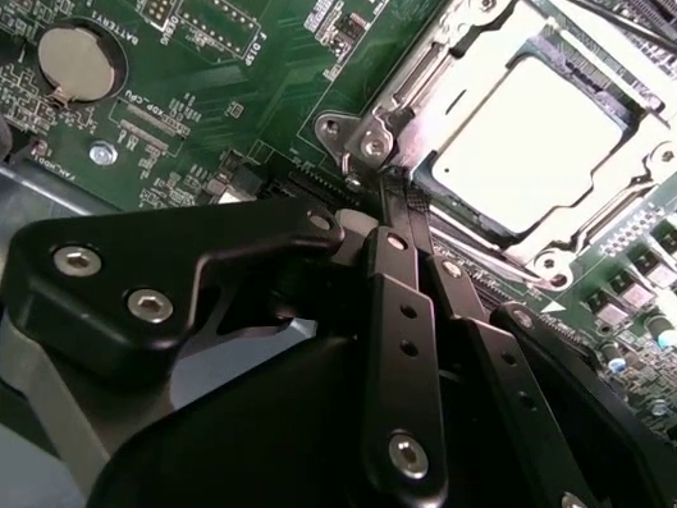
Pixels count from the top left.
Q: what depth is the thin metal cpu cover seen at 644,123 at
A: The thin metal cpu cover seen at 644,123 sits about 0.133 m away.
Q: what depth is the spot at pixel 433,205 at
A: The spot at pixel 433,205 sits about 0.155 m away.
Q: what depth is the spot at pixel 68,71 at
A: The spot at pixel 68,71 sits about 0.135 m away.
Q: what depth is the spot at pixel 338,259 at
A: The spot at pixel 338,259 sits about 0.114 m away.
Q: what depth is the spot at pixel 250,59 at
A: The spot at pixel 250,59 sits about 0.137 m away.
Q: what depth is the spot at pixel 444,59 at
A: The spot at pixel 444,59 sits about 0.128 m away.
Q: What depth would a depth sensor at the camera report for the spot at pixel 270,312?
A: Its depth is about 0.113 m.
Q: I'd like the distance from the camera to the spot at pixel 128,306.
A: Estimated at 0.073 m.
